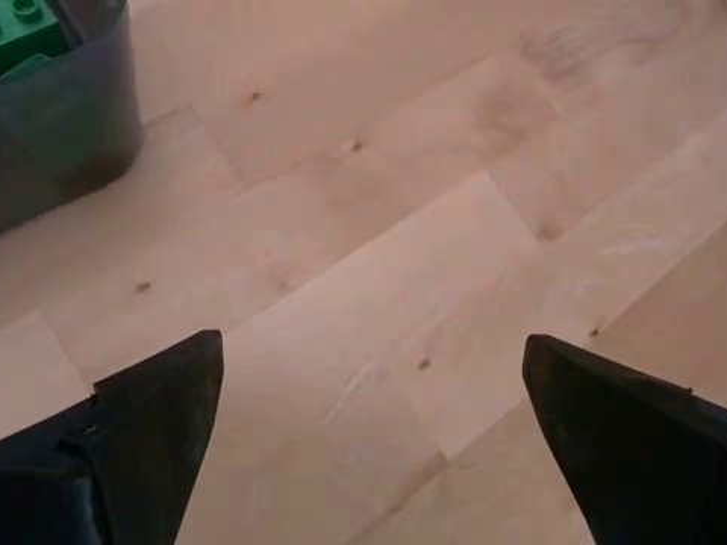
Operator: i need the depth for the spot at (464, 140)
Use a full sentence.
Robot: The distance between the camera and the spot at (464, 140) comes out to 24.2cm.
Operator: More than 3cm between the camera and the spot at (692, 512)? Return a boolean.
Robot: True
Operator: Can you estimate how far the spot at (102, 126) is from the spot at (220, 241)? Use a full sentence.
Robot: In the real scene, the spot at (220, 241) and the spot at (102, 126) are separated by 6.2cm, point to point.
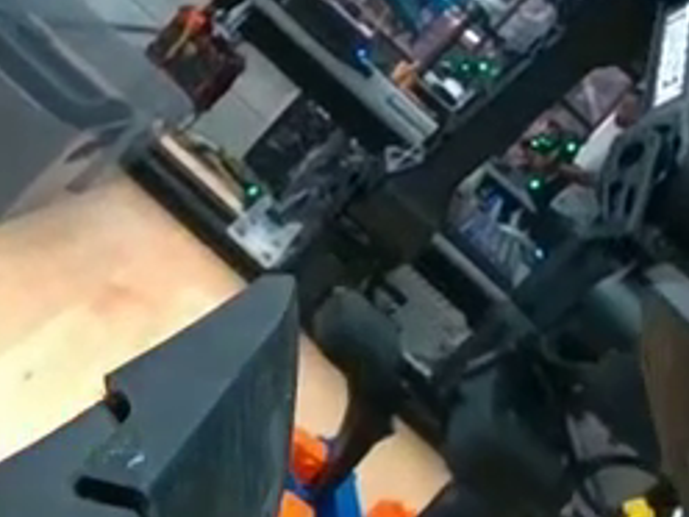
Operator: i need the depth for the spot at (68, 465)
Use a full sentence.
Robot: The distance between the camera and the spot at (68, 465) comes out to 6.6cm.
Operator: More than 130cm between the camera and the spot at (543, 76)? Return a boolean.
Robot: False
Operator: Can you estimate how far the spot at (376, 284) is from the spot at (68, 465)? Use a full sentence.
Robot: In the real scene, the spot at (68, 465) and the spot at (376, 284) are separated by 73.8cm, point to point.
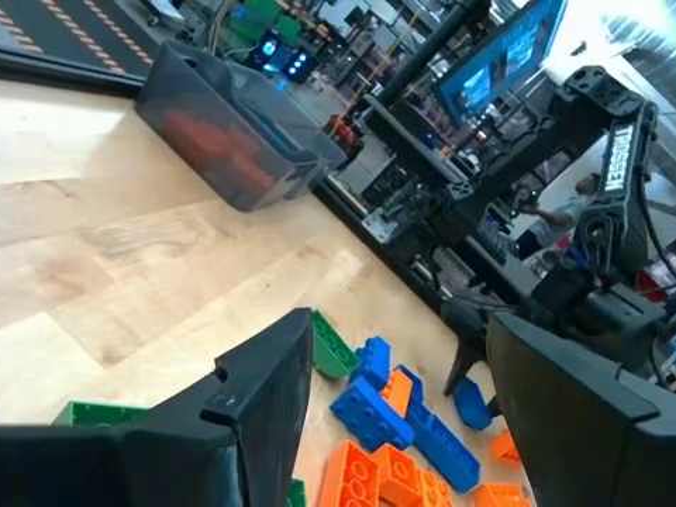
Operator: i need the depth for the spot at (461, 471)
Use a full sentence.
Robot: The distance between the camera and the spot at (461, 471) comes out to 40.2cm.
Operator: More than 20cm between the camera and the spot at (218, 244)? Return a boolean.
Robot: True
Operator: Can you estimate how far the spot at (218, 244) is from the spot at (142, 34)? Use a full sentence.
Robot: In the real scene, the spot at (142, 34) and the spot at (218, 244) are separated by 377.1cm, point to point.
